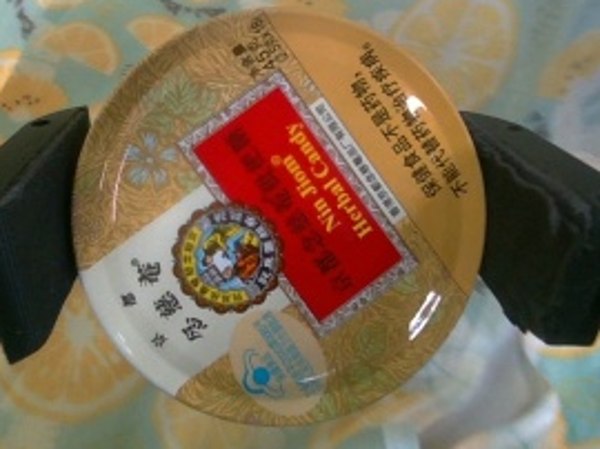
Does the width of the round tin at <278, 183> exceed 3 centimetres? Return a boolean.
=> true
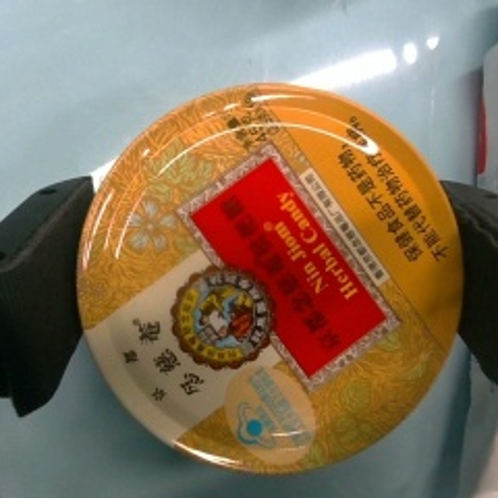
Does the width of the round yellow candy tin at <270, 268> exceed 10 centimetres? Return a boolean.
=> false
